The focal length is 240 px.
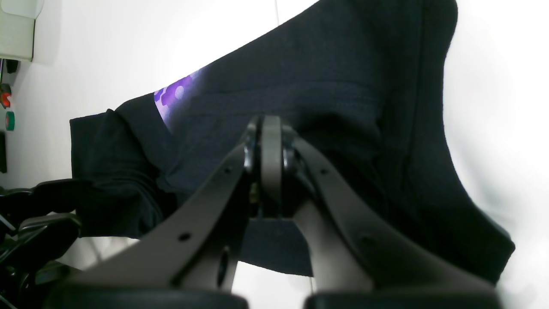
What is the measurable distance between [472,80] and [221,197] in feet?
0.542

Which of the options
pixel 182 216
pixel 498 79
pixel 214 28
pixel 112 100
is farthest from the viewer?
pixel 112 100

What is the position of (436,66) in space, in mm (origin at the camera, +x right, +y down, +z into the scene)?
(96, -53, 139)

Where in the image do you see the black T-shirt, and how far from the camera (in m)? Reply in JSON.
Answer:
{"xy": [343, 77], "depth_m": 0.153}

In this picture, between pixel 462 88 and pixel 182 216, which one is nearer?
pixel 182 216

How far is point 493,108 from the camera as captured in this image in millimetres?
139

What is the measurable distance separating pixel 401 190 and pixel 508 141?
2.62 inches

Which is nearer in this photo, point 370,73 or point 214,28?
point 370,73

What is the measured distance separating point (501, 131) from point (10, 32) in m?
0.858

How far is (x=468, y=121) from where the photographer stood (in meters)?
0.145

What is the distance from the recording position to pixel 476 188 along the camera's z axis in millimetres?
139

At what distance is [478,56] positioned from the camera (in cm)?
14.1

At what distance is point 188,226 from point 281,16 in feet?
0.652

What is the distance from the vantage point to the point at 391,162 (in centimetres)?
14.6

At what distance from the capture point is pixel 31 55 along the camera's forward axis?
0.537m

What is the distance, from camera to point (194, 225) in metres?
0.062

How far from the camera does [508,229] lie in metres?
0.135

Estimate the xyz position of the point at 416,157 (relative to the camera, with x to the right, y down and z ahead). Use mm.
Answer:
(86, 2, 142)
